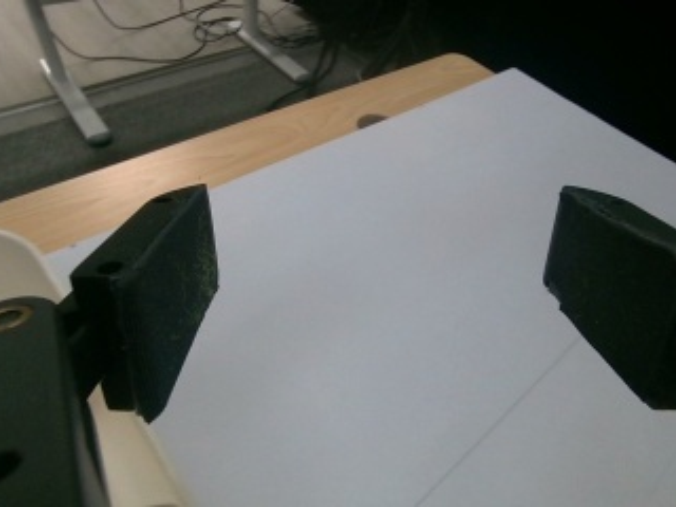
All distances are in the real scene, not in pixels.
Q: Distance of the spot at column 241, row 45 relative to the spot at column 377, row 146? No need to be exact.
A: Straight-line distance, the spot at column 377, row 146 to the spot at column 241, row 45: 1.80 m.
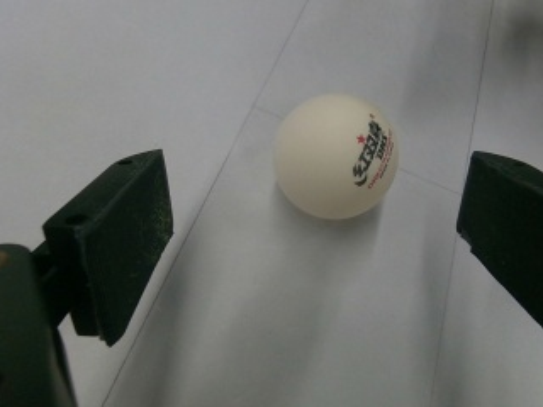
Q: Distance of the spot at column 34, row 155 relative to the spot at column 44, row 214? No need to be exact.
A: Straight-line distance, the spot at column 44, row 214 to the spot at column 34, row 155: 0.02 m.
